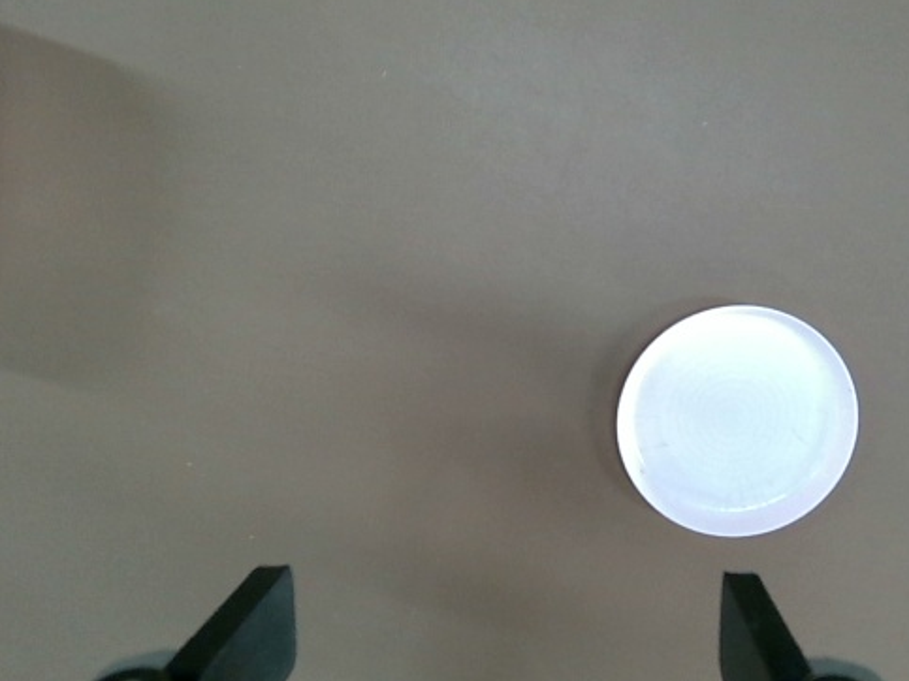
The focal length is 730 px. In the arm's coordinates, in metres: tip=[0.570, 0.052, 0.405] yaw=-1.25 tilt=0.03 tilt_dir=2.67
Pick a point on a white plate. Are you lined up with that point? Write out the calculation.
White plate: at (738, 405)
Spot straight below the gripper: (555, 328)
Gap right in the image ≈ 0.142 m
Gap up in the image ≈ -0.061 m
Image right, in the arm's axes = (cos(yaw), sin(yaw)) = (cos(-1.25), sin(-1.25)) = (0.315, -0.949)
Image up, in the arm's axes = (-sin(yaw), cos(yaw)) = (0.949, 0.315)
Move = gap right · image right + gap up · image up = 0.142 · (0.315, -0.949) + (-0.061) · (0.949, 0.315) = (-0.013, -0.154) m
Goal = tip + move = (0.570, 0.052) + (-0.013, -0.154) = (0.557, -0.102) m
Length of the move = √((-0.013)² + (-0.154)²) = 0.155 m
Lined up (within 0.02 m)? 0.155 ≥ 0.02, so no
